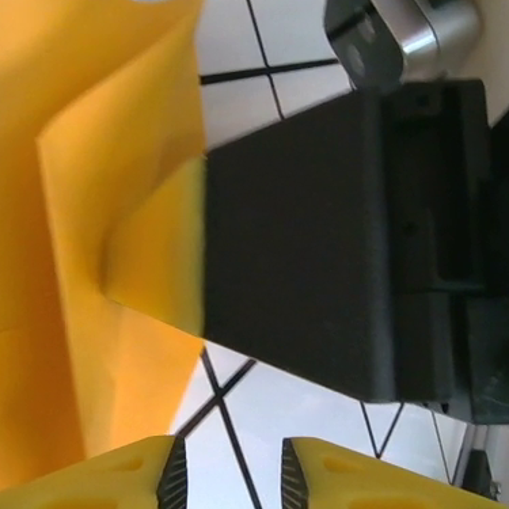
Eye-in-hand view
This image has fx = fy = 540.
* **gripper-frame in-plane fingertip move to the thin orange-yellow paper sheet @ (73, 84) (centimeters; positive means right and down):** -4, -5
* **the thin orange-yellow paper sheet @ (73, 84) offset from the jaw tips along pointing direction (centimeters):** 8
